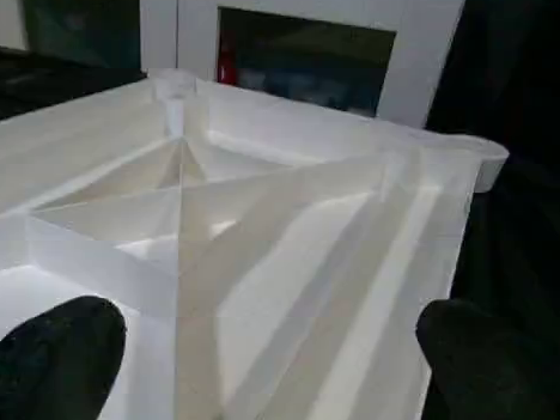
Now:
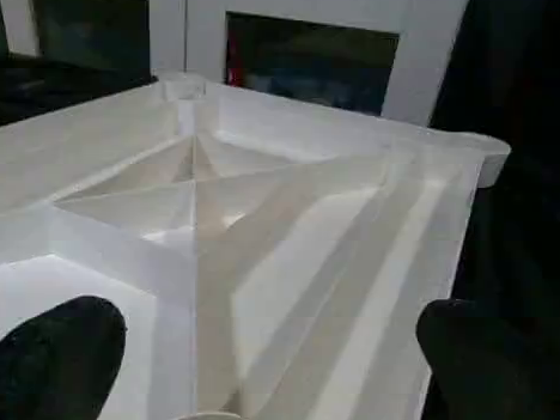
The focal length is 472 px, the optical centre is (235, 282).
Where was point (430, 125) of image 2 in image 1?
[426, 126]
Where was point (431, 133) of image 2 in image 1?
[427, 135]
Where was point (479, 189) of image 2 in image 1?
[476, 194]
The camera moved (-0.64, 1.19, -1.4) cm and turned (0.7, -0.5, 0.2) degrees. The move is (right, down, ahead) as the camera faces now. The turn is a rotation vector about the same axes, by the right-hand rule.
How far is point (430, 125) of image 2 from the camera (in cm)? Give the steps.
Same point in image 1: (426, 126)
Lens distortion: small
With the camera's turn undone = (426, 126) rotated by (-0.7, 0.5, -0.2) degrees = (430, 131)
Shift in y = 131 - 125 = 6 px, too small to triangulate
Depth by eye ≈ 68.7 cm
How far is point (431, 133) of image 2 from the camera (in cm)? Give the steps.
Same point in image 1: (427, 135)
Lens distortion: small
With the camera's turn undone = (427, 135) rotated by (-0.7, 0.5, -0.2) degrees = (431, 140)
Shift in y = 140 - 133 = 7 px, too small to triangulate
Depth by eye ≈ 51.7 cm
